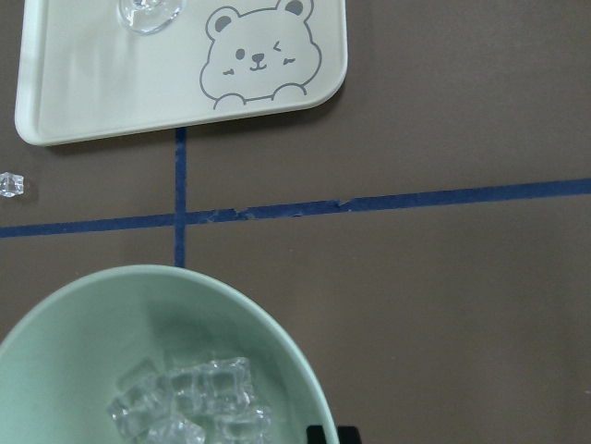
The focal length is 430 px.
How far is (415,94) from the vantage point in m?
0.308

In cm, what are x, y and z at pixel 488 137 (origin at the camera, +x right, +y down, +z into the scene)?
(13.0, -5.7, 29.1)

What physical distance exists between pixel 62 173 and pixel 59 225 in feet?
0.156

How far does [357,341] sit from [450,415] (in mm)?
73

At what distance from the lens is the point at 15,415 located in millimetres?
175

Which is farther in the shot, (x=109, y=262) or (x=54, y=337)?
(x=109, y=262)

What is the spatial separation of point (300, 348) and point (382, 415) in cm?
7.0

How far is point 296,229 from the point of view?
12.57 inches

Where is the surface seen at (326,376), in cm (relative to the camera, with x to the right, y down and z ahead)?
(2.1, 10.9, 29.9)

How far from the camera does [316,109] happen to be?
328 millimetres

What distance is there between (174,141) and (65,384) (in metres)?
0.221

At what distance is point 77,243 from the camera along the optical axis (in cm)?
37.3

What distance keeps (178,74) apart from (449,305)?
283 mm

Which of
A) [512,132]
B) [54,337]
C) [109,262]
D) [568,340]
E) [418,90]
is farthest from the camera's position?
[109,262]

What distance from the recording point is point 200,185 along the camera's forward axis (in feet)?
1.138

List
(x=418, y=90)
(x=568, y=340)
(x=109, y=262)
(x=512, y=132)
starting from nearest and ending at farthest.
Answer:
(x=568, y=340) < (x=512, y=132) < (x=418, y=90) < (x=109, y=262)

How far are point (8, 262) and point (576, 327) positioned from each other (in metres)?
0.457

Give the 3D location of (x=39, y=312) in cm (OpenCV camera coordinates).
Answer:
(-10.8, 3.8, 17.9)

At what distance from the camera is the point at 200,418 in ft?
0.644

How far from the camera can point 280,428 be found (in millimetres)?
198

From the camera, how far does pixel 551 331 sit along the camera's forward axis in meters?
0.265

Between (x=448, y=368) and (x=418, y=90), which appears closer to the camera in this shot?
(x=448, y=368)

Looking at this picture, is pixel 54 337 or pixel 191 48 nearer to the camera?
pixel 54 337
